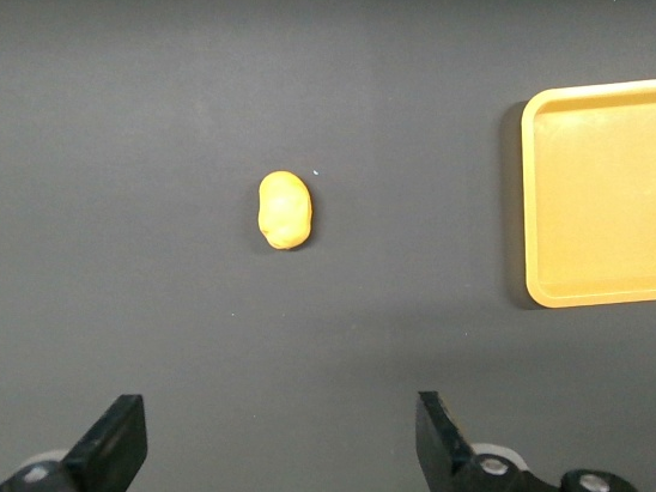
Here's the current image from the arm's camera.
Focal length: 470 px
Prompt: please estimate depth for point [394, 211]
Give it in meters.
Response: 0.595 meters

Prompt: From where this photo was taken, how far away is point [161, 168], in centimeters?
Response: 58.6 centimeters

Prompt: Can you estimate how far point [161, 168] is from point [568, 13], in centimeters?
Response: 53.5 centimeters

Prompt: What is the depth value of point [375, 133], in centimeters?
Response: 58.3 centimeters

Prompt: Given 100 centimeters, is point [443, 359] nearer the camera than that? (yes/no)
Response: yes

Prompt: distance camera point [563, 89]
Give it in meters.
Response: 0.567 meters

